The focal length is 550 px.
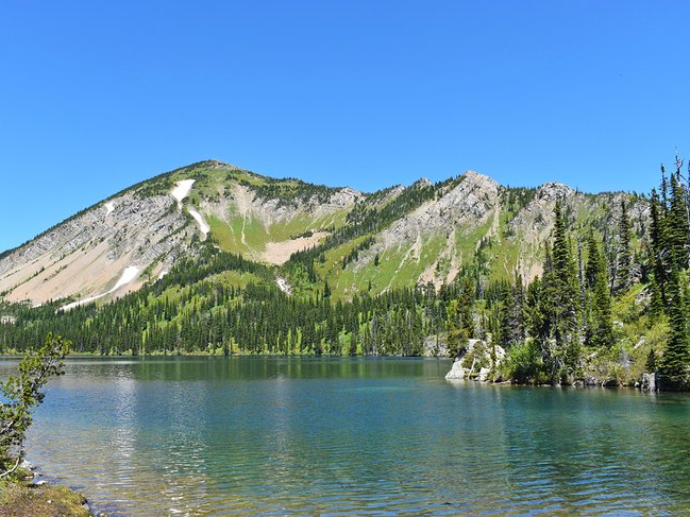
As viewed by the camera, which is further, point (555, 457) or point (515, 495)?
point (555, 457)

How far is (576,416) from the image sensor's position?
59.9m

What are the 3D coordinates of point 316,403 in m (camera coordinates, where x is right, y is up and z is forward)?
(-4.03, -20.27, 76.05)

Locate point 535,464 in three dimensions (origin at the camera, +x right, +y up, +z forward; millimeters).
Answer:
(13020, -14132, 37831)

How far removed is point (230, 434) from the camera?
51199 mm

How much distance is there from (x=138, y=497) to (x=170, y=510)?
3847 mm

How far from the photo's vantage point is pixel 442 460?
3920 cm

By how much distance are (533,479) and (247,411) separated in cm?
4225

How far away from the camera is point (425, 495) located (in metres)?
30.1

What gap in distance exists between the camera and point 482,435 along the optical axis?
49.1 metres

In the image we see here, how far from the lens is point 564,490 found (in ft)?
102

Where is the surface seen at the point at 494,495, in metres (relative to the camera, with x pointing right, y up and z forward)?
(8.17, -12.94, 30.07)

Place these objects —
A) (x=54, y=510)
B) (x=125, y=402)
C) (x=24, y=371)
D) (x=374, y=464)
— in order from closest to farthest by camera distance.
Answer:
(x=54, y=510) < (x=24, y=371) < (x=374, y=464) < (x=125, y=402)

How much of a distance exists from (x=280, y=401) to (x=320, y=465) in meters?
41.8

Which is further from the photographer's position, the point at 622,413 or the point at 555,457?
the point at 622,413

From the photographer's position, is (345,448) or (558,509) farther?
(345,448)

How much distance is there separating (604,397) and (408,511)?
6020 cm

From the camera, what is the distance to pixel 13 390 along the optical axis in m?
29.2

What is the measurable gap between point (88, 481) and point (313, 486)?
46.8 feet

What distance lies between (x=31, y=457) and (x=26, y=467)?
20.6ft

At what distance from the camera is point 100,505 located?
28170 mm

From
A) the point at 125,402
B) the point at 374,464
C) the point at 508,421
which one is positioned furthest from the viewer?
the point at 125,402

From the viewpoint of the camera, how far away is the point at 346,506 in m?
28.0
